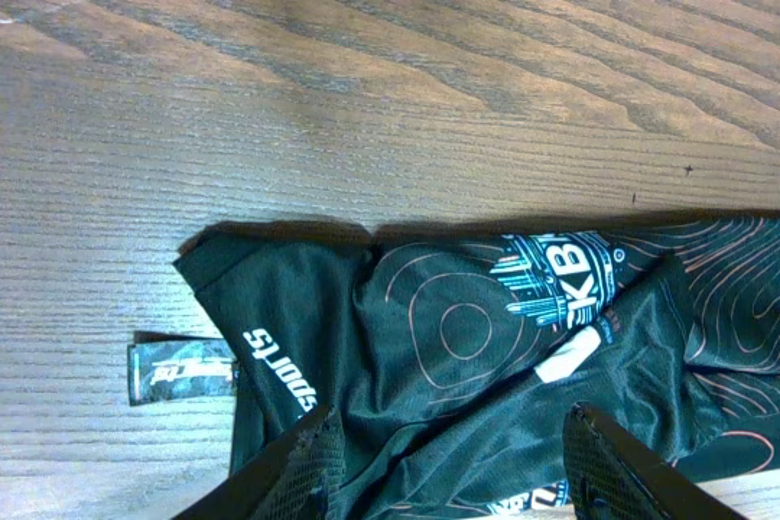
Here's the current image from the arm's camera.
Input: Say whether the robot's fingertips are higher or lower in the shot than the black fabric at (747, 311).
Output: The robot's fingertips are lower in the shot.
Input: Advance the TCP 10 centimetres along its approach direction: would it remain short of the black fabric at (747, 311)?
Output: Yes.
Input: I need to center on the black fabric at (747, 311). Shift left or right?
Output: My answer: right.
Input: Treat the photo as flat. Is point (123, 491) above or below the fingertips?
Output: Point (123, 491) appears below the fingertips in the photo.
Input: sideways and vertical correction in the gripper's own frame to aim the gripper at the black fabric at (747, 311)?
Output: You'd move 18.6 centimetres right and 8.7 centimetres down.
